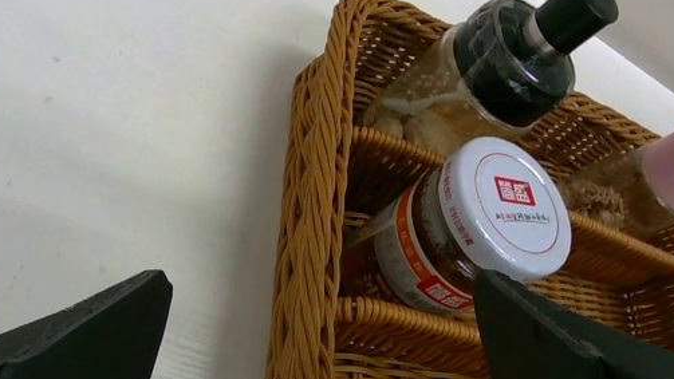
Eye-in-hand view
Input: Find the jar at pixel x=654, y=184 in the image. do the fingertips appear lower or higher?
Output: lower
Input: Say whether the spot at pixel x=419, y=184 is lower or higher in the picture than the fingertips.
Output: higher
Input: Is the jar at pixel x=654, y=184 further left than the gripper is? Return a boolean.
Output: false
